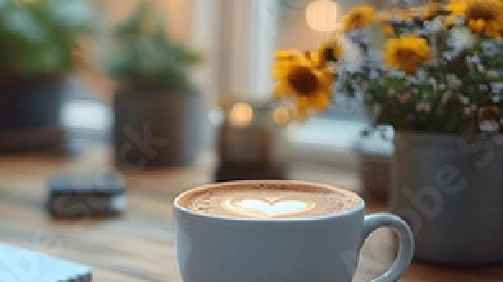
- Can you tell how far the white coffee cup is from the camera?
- 825 millimetres
